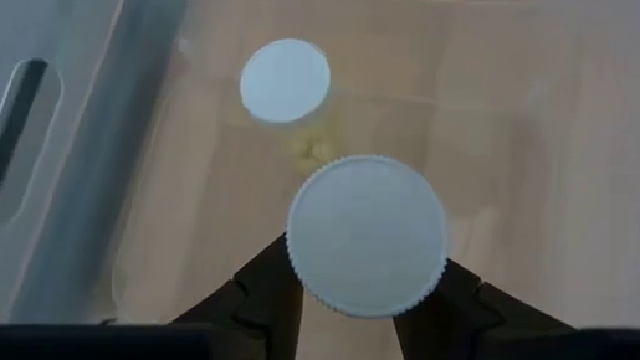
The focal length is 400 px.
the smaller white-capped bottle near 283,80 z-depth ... 4.4 inches
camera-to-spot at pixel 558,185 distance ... 6.2 inches
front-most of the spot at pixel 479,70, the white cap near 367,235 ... The white cap near 367,235
